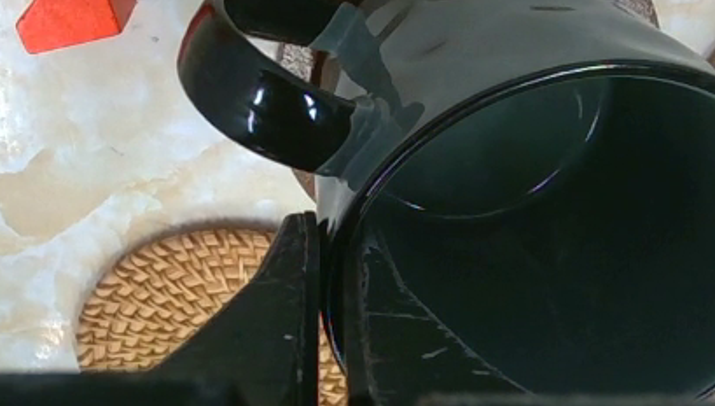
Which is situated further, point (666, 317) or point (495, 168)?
point (495, 168)

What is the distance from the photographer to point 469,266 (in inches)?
7.94

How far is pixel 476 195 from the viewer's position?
216 millimetres

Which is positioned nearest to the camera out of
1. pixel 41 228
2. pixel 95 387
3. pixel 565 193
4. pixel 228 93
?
pixel 95 387

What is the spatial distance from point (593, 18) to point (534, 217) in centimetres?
8.2

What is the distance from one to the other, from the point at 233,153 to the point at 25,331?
0.101 m

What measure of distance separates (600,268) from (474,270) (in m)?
0.032

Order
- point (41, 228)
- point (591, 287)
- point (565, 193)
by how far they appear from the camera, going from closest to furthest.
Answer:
point (591, 287) < point (565, 193) < point (41, 228)

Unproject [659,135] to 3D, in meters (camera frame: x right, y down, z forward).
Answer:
(0.070, -0.016, 0.176)

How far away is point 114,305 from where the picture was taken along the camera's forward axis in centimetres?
24.8

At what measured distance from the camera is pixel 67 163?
22.4 cm

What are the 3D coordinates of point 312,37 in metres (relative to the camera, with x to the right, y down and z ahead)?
(-0.011, -0.038, 0.172)

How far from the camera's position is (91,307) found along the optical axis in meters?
0.248

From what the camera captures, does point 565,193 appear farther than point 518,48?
Yes

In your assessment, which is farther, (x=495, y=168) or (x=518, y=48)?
(x=495, y=168)

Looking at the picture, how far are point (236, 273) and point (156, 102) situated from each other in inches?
2.48

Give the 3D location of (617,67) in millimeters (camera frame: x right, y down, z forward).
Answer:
(40, -21, 115)

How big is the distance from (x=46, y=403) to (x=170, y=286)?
219 mm

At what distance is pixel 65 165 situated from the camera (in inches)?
8.81

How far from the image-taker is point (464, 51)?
0.130m

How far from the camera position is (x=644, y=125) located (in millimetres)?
181

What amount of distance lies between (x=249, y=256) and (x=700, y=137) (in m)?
0.139

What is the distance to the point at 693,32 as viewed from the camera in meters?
0.220
